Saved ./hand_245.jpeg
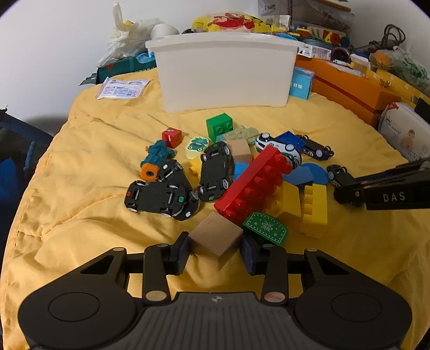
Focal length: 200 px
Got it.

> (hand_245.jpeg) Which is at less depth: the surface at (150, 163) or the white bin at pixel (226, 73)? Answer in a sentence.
From the camera's viewpoint, the closer of the surface at (150, 163) and the white bin at pixel (226, 73) is the surface at (150, 163).
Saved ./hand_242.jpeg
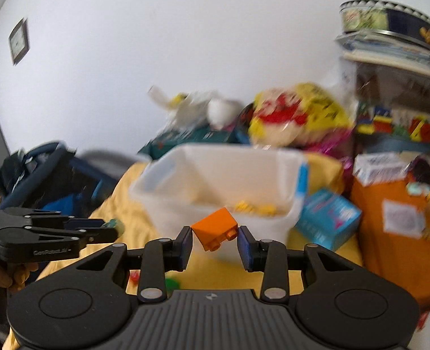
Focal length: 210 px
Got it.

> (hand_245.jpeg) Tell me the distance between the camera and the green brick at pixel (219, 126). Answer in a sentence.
From the lens, the green brick at pixel (219, 126) is about 25 cm away.
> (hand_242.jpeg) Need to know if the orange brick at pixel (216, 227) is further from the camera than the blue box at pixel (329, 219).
nope
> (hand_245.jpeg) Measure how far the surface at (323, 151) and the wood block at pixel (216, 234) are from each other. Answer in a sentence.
The 3D distance between the surface at (323, 151) and the wood block at pixel (216, 234) comes to 18 cm.
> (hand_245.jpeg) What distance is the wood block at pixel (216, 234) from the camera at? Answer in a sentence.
The distance from the camera to the wood block at pixel (216, 234) is 14 cm.
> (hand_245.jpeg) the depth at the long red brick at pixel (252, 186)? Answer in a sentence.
The long red brick at pixel (252, 186) is at a depth of 16 cm.
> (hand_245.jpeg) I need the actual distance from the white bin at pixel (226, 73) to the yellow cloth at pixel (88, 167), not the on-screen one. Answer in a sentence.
distance from the white bin at pixel (226, 73) to the yellow cloth at pixel (88, 167) is roughly 26 cm
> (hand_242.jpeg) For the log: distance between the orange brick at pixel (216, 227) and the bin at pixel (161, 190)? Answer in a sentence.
A straight line from the orange brick at pixel (216, 227) to the bin at pixel (161, 190) would be 29 cm long.
